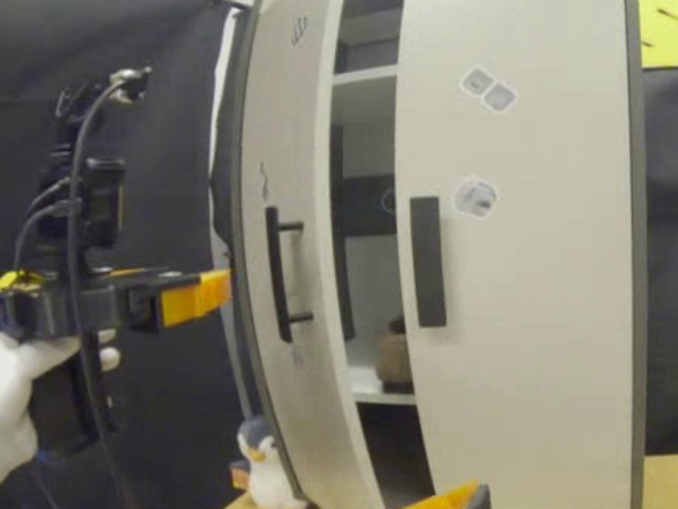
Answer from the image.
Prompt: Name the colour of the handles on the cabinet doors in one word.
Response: Black

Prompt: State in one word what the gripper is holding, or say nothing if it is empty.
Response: Nothing

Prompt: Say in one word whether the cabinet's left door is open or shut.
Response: Open

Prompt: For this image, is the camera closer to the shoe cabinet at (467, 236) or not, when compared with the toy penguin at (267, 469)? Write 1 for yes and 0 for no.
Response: 1

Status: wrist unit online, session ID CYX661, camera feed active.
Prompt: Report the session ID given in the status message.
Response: Session ID CYX661

